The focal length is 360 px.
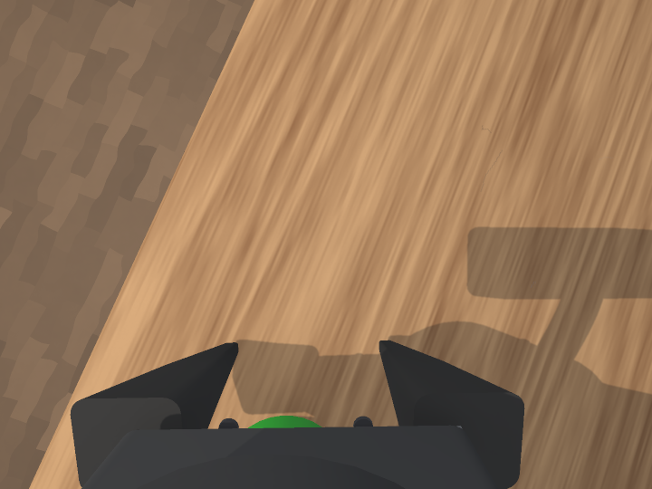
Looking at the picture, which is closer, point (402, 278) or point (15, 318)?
point (402, 278)

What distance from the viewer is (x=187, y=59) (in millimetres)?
808

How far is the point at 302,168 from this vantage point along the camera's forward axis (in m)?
0.172

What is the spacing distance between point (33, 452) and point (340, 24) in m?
0.973

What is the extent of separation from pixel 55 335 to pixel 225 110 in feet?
2.669

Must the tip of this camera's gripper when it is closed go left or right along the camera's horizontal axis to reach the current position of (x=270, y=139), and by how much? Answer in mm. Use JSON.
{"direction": "left", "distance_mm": 19}

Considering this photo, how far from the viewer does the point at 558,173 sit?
0.599ft

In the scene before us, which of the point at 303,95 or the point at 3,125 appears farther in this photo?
the point at 3,125

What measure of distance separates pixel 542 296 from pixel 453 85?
114 millimetres

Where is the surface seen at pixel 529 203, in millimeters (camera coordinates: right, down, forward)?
(102, -21, 180)

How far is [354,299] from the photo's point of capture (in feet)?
0.557

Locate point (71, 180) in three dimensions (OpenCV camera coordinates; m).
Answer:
(-0.545, -0.137, 0.770)

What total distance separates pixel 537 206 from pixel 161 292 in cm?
18.6

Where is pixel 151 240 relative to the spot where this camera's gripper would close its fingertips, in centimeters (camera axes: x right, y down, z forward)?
(-7.2, -4.7, 0.5)

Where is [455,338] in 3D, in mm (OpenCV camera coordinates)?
(62, 45, 173)

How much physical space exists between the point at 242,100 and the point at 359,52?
6.3 cm

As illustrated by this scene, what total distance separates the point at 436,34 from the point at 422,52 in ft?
0.040

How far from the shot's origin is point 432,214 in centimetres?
17.6

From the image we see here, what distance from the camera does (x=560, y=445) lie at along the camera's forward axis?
0.570 ft

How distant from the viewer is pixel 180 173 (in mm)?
167

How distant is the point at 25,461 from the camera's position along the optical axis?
2.390 ft

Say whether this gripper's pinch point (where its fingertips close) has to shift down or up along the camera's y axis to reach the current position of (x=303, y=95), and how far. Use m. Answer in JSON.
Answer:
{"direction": "up", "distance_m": 0.117}

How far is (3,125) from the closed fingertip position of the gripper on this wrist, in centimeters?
95.8

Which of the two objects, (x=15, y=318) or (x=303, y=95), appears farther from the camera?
(x=15, y=318)

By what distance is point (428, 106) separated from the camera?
179 mm
